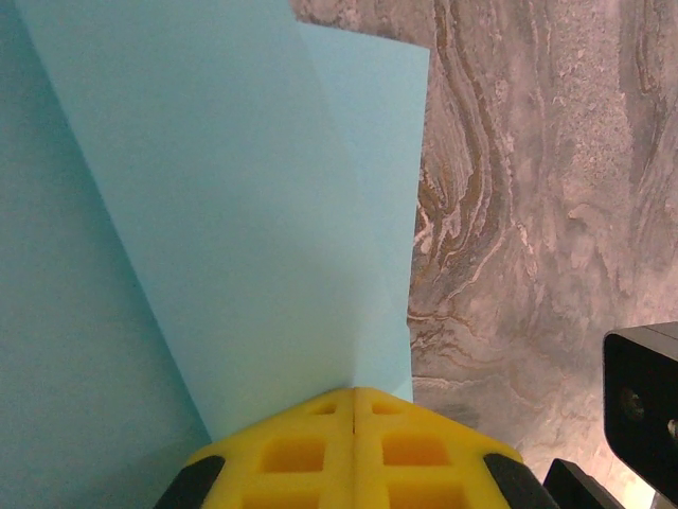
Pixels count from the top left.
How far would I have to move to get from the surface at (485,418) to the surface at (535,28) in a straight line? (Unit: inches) Around 5.0 inches, point to point.
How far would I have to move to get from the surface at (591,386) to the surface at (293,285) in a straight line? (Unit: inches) Around 8.7 inches, point to point.
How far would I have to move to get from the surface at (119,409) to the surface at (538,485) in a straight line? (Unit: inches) Around 2.4 inches, point to point.
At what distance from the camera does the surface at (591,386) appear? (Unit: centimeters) I'd estimate 22.8 centimeters.
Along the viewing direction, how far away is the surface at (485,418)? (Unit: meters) It's roughly 0.149 meters from the lens.
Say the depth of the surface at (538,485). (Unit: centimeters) I'd say 5.6 centimeters.
